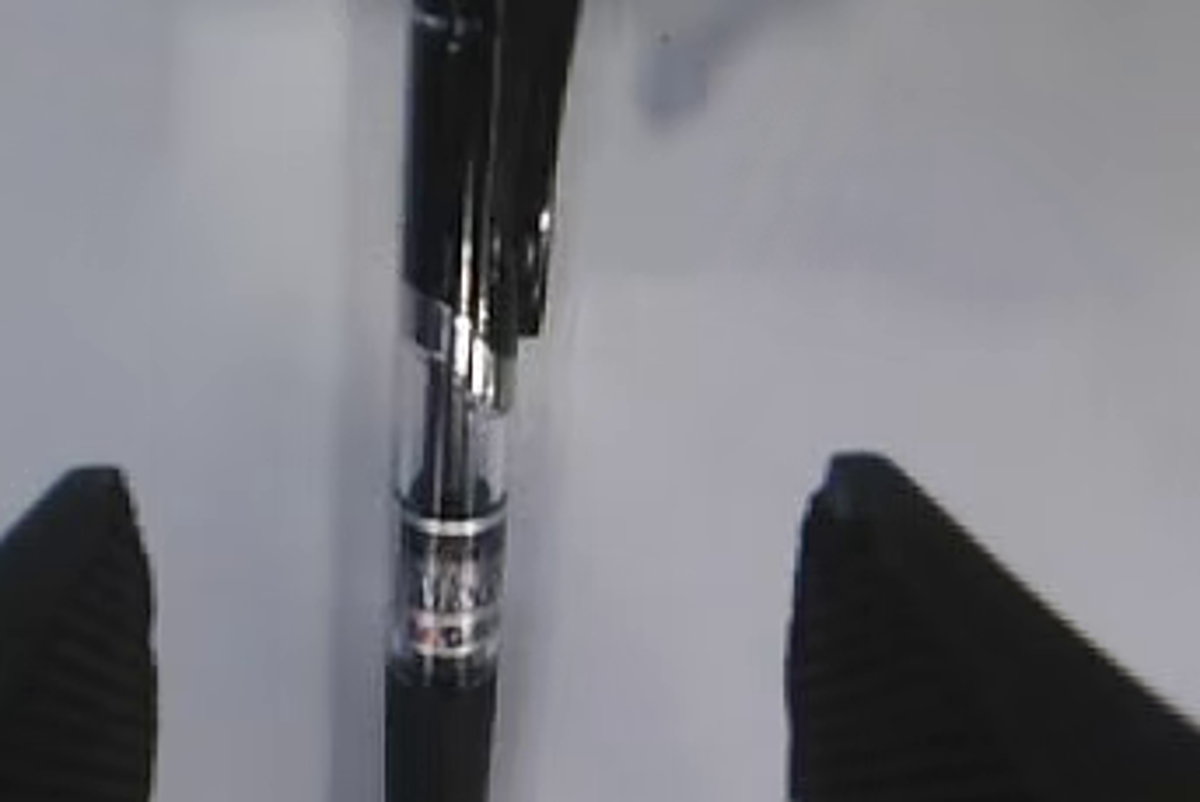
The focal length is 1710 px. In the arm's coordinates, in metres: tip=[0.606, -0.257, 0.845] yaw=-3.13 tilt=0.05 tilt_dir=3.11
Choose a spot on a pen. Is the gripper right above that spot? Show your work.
Pen: at (474, 432)
Going straight down, the gripper lands at: (430, 233)
Error right in the image ≈ 0.004 m
Error up in the image ≈ -0.022 m
Image right, in the arm's axes = (cos(yaw), sin(yaw)) = (cos(-3.13), sin(-3.13)) = (-1.000, -0.012)
Image up, in the arm's axes = (-sin(yaw), cos(yaw)) = (0.012, -1.000)
Move = error right * image right + error up * image up = 0.004 * (-1.000, -0.012) + (-0.022) * (0.012, -1.000) = (-0.004, 0.022) m
New position = tip + move = (0.606, -0.257) + (-0.004, 0.022) = (0.602, -0.235) m
Distance to move = sqrt((-0.004)^2 + 0.022^2) = 0.022 m
Lined up (within 0.02 m)? 0.022 >= 0.02, so no
